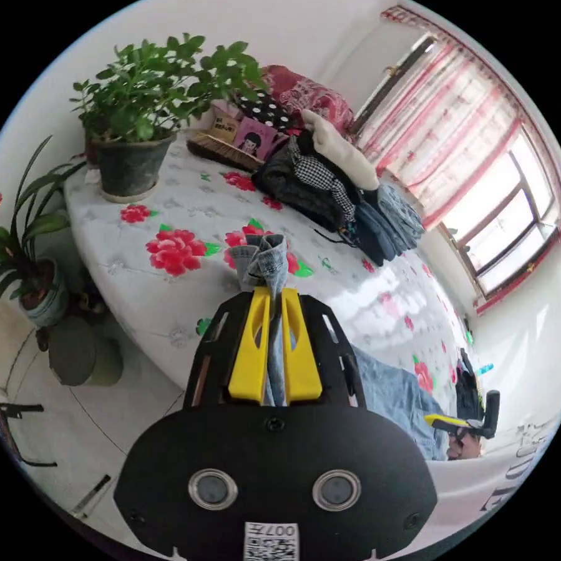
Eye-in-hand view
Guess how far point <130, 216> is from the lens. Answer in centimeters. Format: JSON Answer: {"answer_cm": 34}
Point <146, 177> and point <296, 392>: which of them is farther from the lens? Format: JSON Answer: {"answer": "point <146, 177>"}
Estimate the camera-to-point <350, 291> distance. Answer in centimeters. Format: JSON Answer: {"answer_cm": 58}
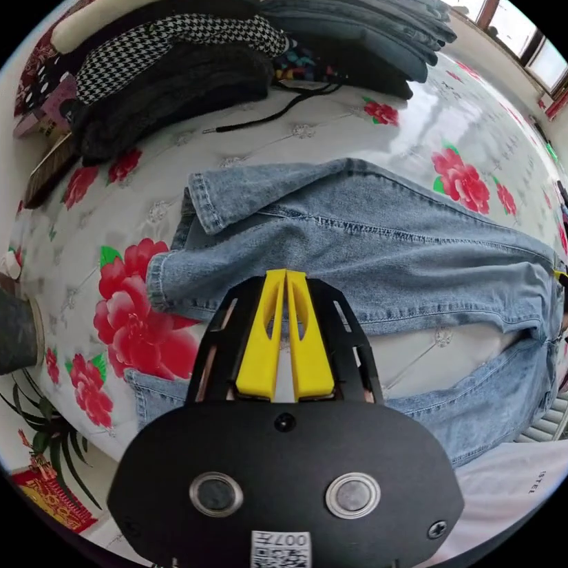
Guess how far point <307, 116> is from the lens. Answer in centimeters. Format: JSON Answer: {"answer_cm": 25}
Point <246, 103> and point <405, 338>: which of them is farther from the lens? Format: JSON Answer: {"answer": "point <246, 103>"}
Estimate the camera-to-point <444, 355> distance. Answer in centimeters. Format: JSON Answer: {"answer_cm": 21}
